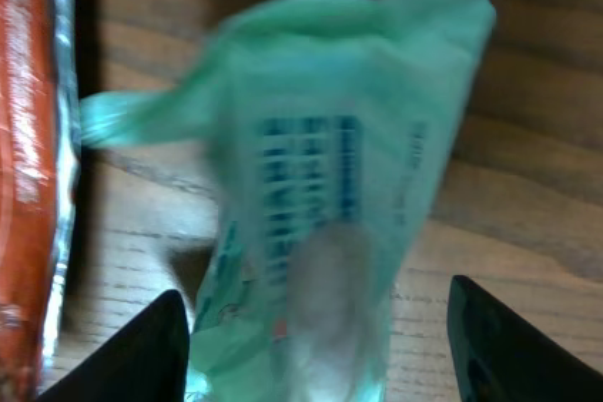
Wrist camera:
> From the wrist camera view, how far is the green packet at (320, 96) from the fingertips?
About 4.8 centimeters straight-line.
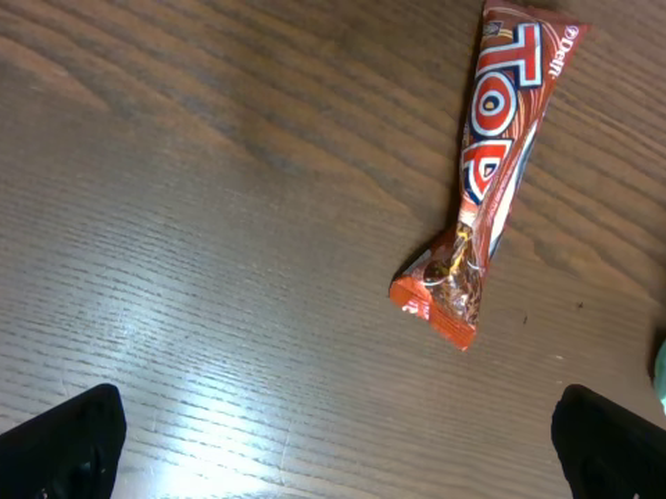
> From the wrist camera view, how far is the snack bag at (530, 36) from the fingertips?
About 20.4 centimeters straight-line.
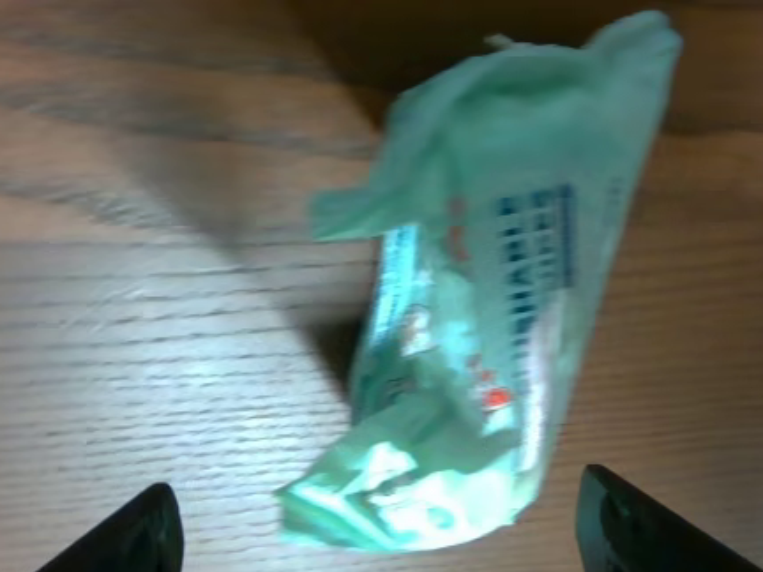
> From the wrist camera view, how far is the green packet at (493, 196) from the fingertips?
About 5.7 centimeters straight-line.
